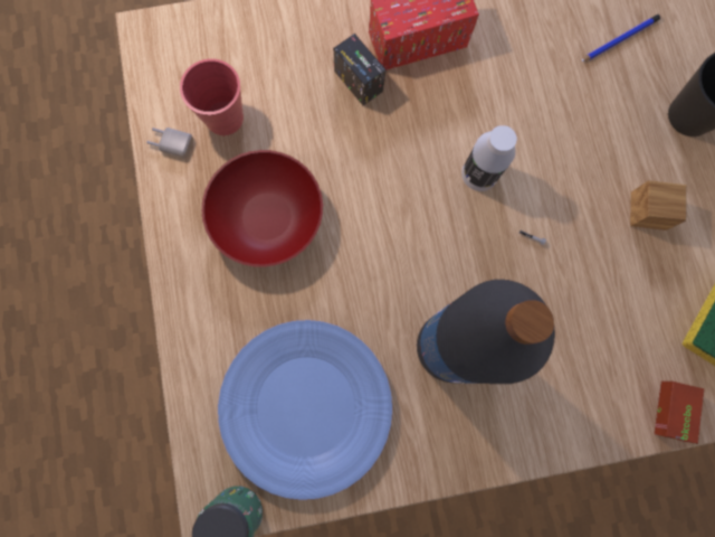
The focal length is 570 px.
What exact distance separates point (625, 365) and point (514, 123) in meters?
0.340

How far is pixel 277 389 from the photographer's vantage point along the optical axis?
691mm

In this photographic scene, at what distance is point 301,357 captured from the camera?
2.291 ft

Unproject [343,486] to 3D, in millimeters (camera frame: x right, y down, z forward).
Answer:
(-16, 250, 656)

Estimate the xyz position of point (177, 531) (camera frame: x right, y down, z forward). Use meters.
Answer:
(-0.412, 0.600, 1.298)

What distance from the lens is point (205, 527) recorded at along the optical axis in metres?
0.567

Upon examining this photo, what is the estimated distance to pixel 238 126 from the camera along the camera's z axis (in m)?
0.750

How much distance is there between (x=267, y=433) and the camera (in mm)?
681

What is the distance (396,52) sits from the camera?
74.1cm

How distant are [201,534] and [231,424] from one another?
0.432ft

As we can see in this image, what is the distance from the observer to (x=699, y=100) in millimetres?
694

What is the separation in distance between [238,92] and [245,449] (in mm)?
420

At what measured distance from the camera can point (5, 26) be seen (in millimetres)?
1531

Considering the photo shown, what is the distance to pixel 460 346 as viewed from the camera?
47.0 centimetres

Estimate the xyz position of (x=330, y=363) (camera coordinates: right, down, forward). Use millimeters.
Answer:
(-34, 115, 698)

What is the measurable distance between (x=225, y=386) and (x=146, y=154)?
321mm

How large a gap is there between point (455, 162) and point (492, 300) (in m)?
0.345
